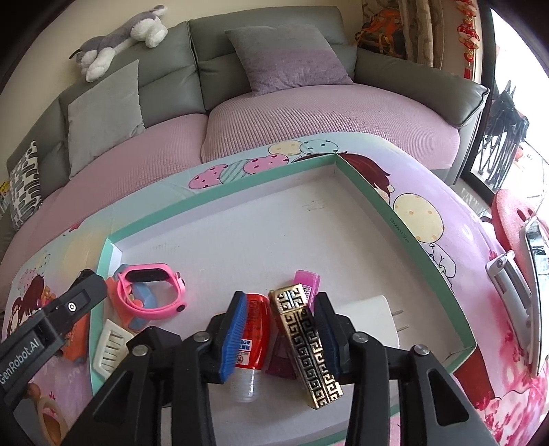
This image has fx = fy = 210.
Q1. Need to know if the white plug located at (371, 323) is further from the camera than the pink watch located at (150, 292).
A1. No

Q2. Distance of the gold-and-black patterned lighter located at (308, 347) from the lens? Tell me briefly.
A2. Looks like 10.8 centimetres.

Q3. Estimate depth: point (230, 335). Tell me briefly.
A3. Depth: 8.2 centimetres.

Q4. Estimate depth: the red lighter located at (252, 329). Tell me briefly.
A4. 12.7 centimetres, roughly.

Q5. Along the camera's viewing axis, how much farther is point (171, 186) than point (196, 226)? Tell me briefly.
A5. by 7.2 centimetres

